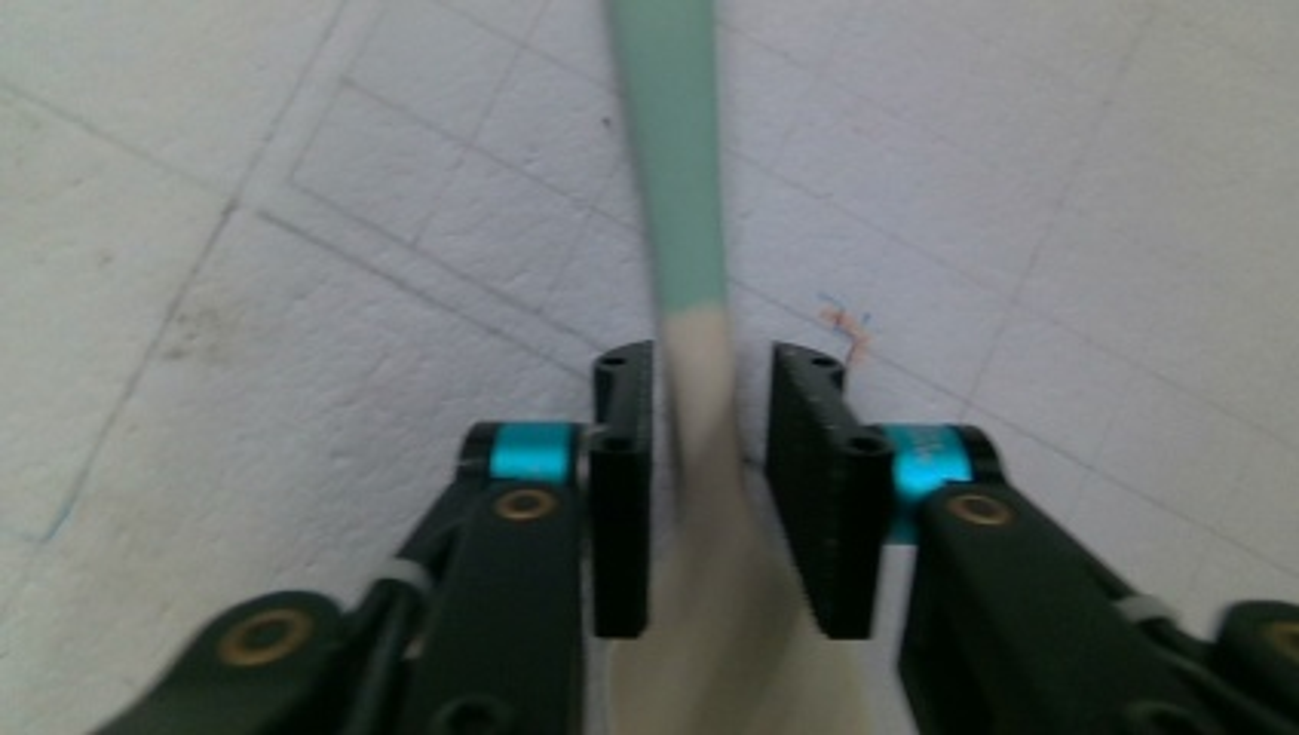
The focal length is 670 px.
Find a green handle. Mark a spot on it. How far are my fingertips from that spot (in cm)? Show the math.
Where the fingertips would meet: at (706, 411), depth ≈ 11.4 cm
Green handle: at (669, 157), depth ≈ 11.2 cm
Ahead = object depth - fingertip depth = 11.2 - 11.4 = -0.2 cm
Right of the fingertips ≈ -0.6 cm
Down from the fingertips ≈ -4.3 cm
Total distance = sqrt(ahead^2 + right^2 + down^2) = sqrt((-0.2)^2 + (-0.6)^2 + (-4.3)^2) = 4.3 cm
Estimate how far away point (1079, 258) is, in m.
0.114
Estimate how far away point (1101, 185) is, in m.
0.115
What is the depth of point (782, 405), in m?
0.091
